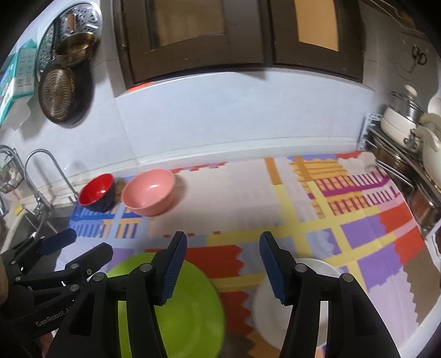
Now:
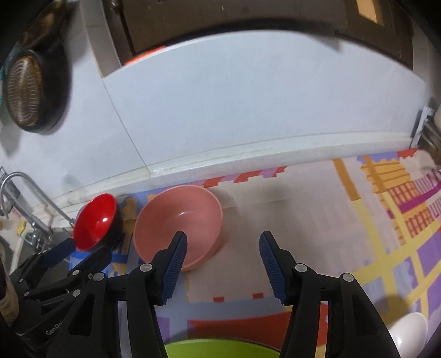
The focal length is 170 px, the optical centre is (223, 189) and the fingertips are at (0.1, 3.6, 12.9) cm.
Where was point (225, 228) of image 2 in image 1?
[177, 196]
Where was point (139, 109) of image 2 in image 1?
[135, 120]
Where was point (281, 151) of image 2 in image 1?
[223, 151]
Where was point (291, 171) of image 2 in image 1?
[229, 165]
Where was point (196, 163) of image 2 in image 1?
[167, 158]
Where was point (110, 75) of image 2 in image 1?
[119, 96]
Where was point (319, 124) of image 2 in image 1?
[251, 133]
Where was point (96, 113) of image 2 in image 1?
[107, 120]
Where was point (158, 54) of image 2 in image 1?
[150, 87]
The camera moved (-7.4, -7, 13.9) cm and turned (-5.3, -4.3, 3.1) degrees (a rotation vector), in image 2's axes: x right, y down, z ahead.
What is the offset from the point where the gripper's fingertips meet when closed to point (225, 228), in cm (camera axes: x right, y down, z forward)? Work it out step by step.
In image 1: (177, 196)
Lens distortion: small
With the camera's turn undone = (177, 196) rotated by (5.3, 4.3, -3.1) degrees = (190, 182)
Parallax in y = 182 - 228 = -46 px
Pixels from centre = 182 - 189 = -7 px
Depth = (focal length × move down - pixels from centre × move ahead) / parallax = (170 × (-7) - (-7) × 13.9) / (-46) = (-1190 - (-97.3)) / (-46) = -1092.7 / (-46) = 23.8 cm
Right of the camera ≈ 0.3 cm
Down from the camera ≈ 5.6 cm
From the fingertips = (right, down, depth) - fingertips = (0.3, 5.6, 23.8) - (0.1, 3.6, 12.9) = (0.2, 2.0, 10.9) cm
Between the fingers? no
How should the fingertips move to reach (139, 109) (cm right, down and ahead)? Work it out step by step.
In image 1: (135, 120)
Lens distortion: too large to triangulate
Depth by eye ≈ 21.2 cm
Right of the camera ≈ -12.4 cm
Down from the camera ≈ -11.9 cm
From the fingertips = (right, down, depth) - fingertips = (-12.4, -11.9, 21.2) - (0.1, 3.6, 12.9) = (-12.5, -15.5, 8.3) cm
Between the fingers? no
